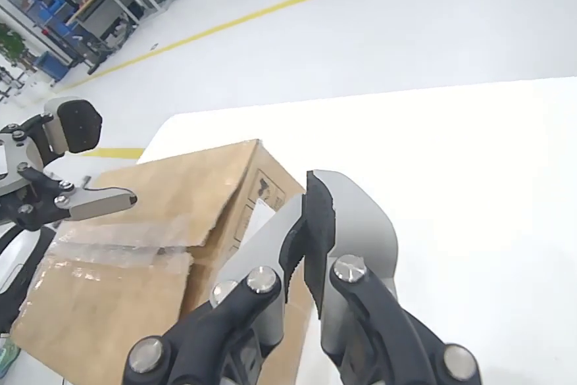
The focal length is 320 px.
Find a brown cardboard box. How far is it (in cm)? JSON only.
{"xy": [115, 280], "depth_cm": 29.5}
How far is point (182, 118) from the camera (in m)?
0.818
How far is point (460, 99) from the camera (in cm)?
39.9
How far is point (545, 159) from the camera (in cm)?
31.1
